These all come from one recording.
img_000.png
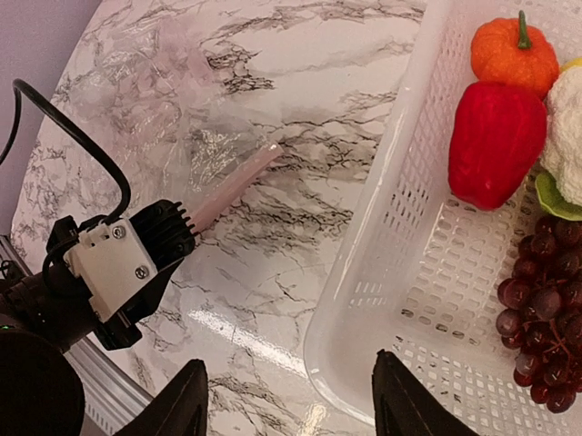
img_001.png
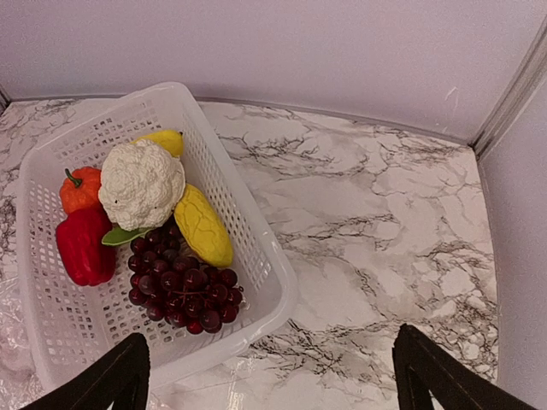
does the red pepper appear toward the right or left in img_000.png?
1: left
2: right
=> 2
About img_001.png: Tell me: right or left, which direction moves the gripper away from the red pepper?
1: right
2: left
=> 1
